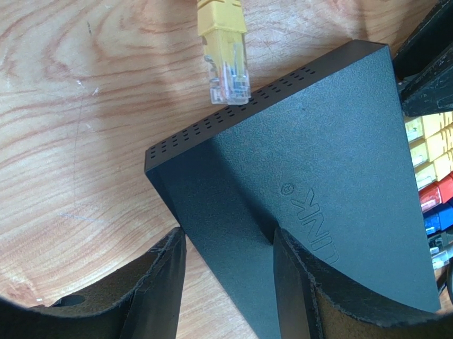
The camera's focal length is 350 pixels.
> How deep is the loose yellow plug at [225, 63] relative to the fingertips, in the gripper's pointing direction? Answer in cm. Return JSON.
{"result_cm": 1.8}
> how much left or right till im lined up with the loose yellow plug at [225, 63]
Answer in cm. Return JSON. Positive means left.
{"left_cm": 0.1}
